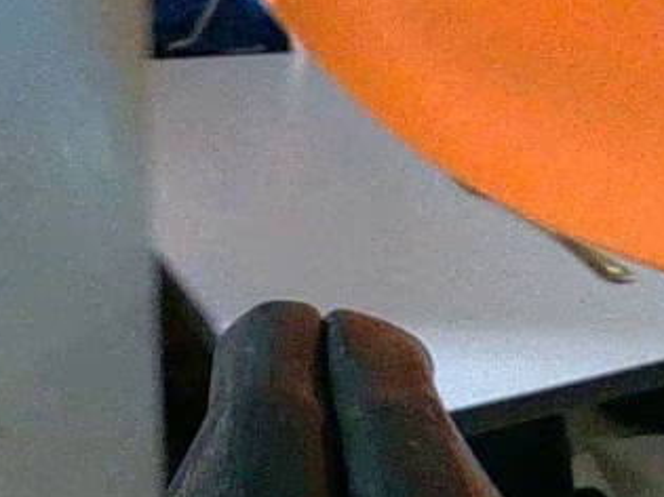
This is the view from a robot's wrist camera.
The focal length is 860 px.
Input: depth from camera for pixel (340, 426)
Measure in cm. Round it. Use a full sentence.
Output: The camera is separated from pixel (340, 426) by 8 cm.
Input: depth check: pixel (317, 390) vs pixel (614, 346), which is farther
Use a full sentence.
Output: Given pixel (317, 390) and pixel (614, 346), the farther one from the lens is pixel (614, 346).
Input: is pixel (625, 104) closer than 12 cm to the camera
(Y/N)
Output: N.
